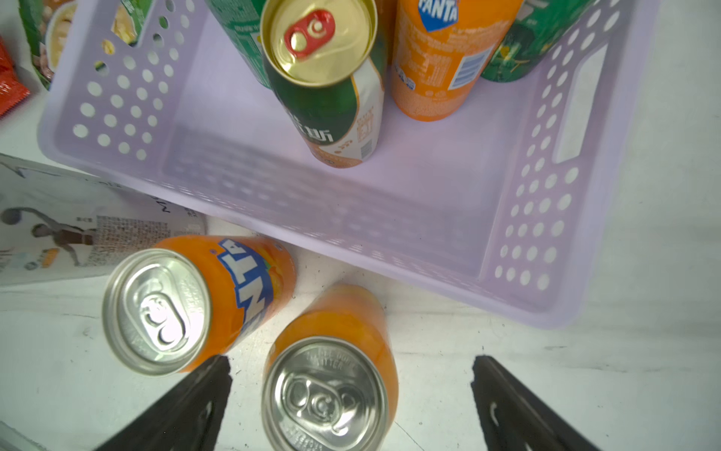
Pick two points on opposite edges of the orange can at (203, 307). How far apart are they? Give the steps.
Physical span ≈ 5.9 cm
Edges: (167, 238), (226, 351)
Span in pixels = √((226 - 167)² + (351 - 238)²) = 127 px
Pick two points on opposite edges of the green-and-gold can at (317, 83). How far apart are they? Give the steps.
Physical span ≈ 5.7 cm
Edges: (270, 83), (383, 83)
Span in pixels = 383 - 270 = 113 px
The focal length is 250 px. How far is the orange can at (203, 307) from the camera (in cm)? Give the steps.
Distance from the camera = focal length × physical span / span in pixels = 250 × 5.9 / 127 = 11.6 cm
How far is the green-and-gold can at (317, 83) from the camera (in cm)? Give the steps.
Distance from the camera = focal length × physical span / span in pixels = 250 × 5.7 / 113 = 12.6 cm
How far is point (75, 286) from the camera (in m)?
0.246
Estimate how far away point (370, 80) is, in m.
0.123
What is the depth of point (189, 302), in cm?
11.6
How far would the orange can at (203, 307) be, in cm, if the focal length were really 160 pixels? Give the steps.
Distance from the camera = focal length × physical span / span in pixels = 160 × 5.9 / 127 = 7.4 cm
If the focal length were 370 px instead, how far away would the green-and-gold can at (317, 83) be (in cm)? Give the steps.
Distance from the camera = focal length × physical span / span in pixels = 370 × 5.7 / 113 = 18.7 cm
